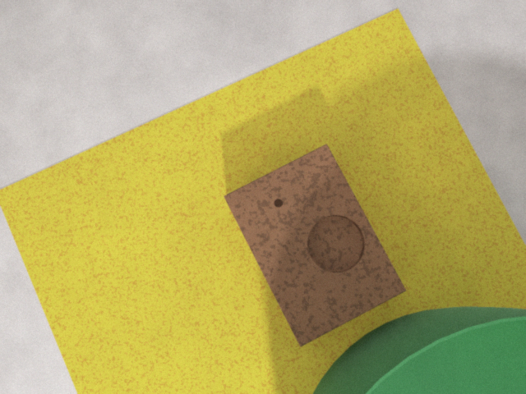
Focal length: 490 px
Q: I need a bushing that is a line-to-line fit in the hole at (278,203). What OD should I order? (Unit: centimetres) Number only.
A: 0.5
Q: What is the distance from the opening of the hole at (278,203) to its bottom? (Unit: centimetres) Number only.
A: 0.6
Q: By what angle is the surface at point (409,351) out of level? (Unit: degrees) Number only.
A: 89
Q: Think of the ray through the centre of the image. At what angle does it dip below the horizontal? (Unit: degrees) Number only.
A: 83
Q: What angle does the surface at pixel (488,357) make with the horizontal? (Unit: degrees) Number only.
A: 0
